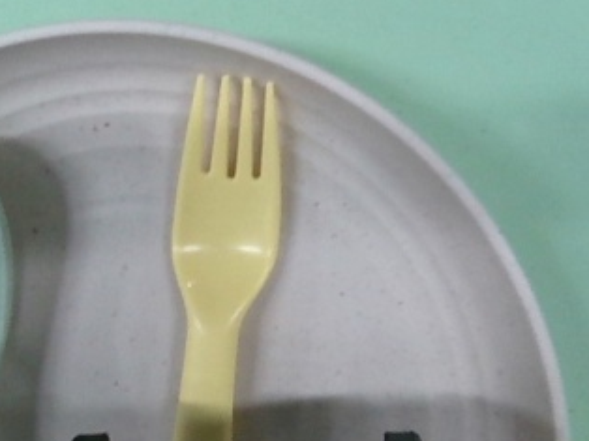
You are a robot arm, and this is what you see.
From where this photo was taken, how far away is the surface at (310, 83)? About 154mm
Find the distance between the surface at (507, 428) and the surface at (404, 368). About 28mm
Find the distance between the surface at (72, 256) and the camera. About 182mm
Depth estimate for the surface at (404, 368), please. About 183mm
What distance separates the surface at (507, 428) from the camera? About 174mm
